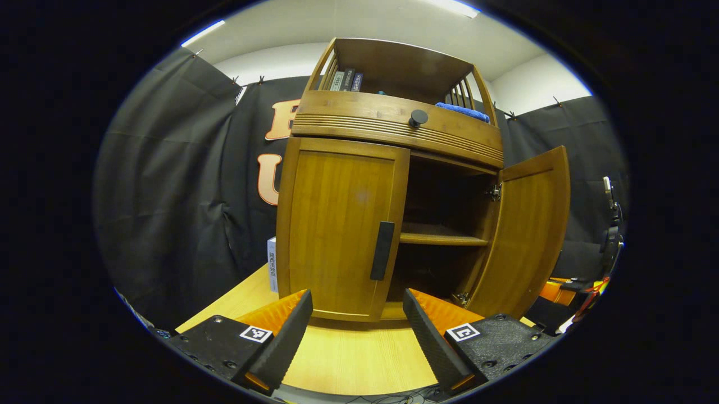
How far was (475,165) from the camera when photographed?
14.39 inches

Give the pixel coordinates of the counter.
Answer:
[348,353]

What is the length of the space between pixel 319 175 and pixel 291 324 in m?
0.315

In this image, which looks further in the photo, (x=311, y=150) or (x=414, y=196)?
(x=414, y=196)

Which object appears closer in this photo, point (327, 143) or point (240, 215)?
point (327, 143)

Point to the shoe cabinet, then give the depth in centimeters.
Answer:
[393,140], 35.1 centimeters

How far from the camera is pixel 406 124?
35.1 cm

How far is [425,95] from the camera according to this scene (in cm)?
64.9

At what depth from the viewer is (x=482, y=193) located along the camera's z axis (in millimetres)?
433

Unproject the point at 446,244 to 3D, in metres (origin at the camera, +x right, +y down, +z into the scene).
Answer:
(0.211, 0.105, 0.386)

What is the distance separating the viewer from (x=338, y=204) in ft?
1.192

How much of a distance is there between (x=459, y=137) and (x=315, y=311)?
623mm

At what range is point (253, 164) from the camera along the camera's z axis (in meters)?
0.849

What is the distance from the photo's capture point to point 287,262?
0.369 metres

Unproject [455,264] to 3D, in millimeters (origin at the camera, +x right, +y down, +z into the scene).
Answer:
(346, 240, 550)

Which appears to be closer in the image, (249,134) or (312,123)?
(312,123)

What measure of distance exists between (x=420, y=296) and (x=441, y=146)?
352 millimetres

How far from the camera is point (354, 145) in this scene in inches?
13.83

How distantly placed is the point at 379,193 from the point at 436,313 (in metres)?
0.293
